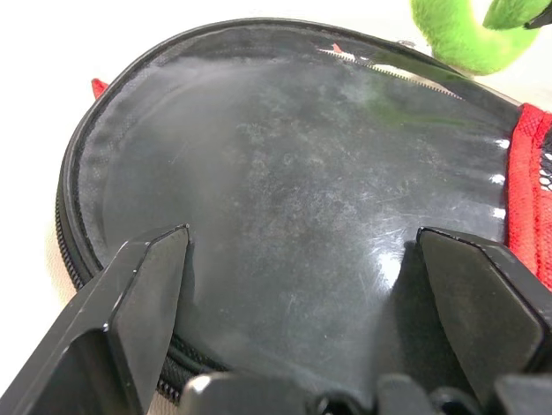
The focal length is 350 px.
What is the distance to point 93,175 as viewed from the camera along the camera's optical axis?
0.12 metres

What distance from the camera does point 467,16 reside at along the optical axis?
0.17 metres

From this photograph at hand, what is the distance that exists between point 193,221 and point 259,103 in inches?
2.45

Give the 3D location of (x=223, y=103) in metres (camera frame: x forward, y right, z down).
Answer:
(0.144, -0.022, -0.043)

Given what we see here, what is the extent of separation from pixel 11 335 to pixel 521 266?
0.430ft

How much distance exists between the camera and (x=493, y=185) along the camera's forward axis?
12.1cm

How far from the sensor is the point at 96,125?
129 mm

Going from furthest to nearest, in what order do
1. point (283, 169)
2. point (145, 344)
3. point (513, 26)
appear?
point (513, 26), point (283, 169), point (145, 344)

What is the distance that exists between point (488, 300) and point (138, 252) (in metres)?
0.07

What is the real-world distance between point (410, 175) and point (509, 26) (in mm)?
115

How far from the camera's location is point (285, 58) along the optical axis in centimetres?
17.0

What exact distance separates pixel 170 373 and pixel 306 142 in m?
0.09

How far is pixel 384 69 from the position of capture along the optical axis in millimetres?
167

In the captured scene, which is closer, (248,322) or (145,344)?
(145,344)

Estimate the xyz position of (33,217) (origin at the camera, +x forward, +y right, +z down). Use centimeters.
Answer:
(12.4, -8.7, 0.4)

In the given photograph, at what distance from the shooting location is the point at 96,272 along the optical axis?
0.09 m

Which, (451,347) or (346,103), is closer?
(451,347)

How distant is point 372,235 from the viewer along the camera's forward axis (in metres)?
0.11

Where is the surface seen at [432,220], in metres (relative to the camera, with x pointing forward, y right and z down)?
(0.111, 0.050, 0.004)

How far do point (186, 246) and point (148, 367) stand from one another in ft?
0.12

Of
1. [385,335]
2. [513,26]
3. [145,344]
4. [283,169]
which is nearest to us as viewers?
[145,344]

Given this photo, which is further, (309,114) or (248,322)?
(309,114)

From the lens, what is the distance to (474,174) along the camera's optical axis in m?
0.12
